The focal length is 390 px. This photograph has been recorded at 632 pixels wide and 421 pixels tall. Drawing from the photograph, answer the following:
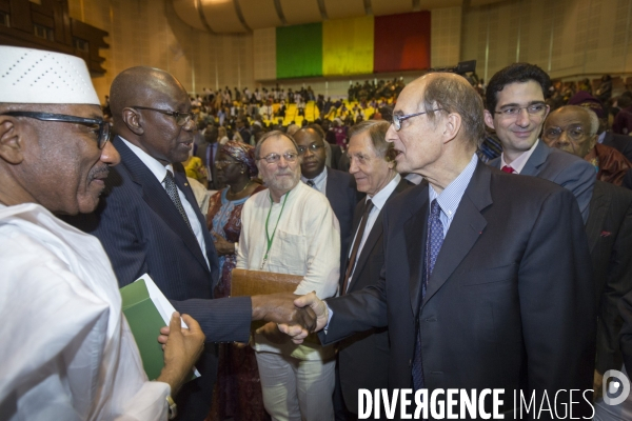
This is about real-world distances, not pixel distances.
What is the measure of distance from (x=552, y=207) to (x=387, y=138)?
0.81 meters

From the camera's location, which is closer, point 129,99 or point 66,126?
point 66,126

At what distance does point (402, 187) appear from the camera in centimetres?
295

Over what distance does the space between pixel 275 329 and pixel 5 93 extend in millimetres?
1933

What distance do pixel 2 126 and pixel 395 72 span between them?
21.6 meters

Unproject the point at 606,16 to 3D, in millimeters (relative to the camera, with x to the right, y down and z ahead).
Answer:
(9824, -6579, 13281)

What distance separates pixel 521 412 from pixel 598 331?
99.3 inches

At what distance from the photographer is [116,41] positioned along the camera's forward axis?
1873 cm

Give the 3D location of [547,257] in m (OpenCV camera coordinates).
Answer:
(0.87, 0.18, 1.48)

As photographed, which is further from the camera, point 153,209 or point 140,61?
point 140,61

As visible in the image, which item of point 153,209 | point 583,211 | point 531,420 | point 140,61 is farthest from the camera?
point 140,61

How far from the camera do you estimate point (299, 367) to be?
274cm

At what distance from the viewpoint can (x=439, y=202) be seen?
1794mm

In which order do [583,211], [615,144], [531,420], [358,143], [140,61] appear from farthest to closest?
[140,61] > [615,144] > [358,143] > [583,211] > [531,420]

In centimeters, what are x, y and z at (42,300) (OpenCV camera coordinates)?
(-52, 17, 74)

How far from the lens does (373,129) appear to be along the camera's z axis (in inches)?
116

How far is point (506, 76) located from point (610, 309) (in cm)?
226

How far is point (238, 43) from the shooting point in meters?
23.6

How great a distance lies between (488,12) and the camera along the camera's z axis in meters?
19.3

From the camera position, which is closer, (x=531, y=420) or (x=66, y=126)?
(x=66, y=126)

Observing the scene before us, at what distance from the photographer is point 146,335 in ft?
4.60

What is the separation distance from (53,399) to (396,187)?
2.40m

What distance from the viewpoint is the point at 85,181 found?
1293 millimetres
